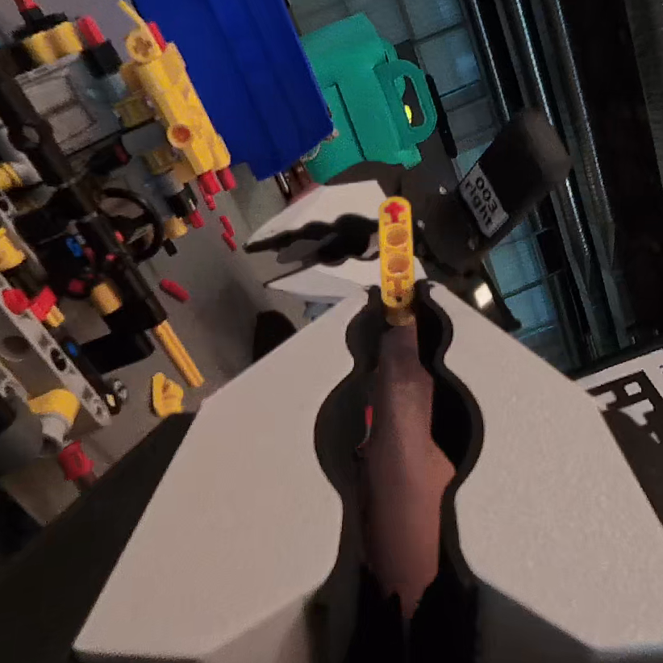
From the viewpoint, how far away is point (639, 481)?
79 millimetres

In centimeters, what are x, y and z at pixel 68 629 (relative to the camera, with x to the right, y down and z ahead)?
(-2.6, 3.0, 6.9)

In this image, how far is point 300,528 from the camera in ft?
0.253

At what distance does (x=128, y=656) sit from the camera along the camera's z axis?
6.6 cm

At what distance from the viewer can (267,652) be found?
0.219 feet

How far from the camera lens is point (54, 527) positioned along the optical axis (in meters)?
0.081

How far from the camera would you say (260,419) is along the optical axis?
0.311ft

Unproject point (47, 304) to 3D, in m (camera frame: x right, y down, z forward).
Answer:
(-0.064, -0.006, 0.162)

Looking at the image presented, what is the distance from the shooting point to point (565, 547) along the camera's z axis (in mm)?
71

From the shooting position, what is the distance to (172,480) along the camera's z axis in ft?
0.281
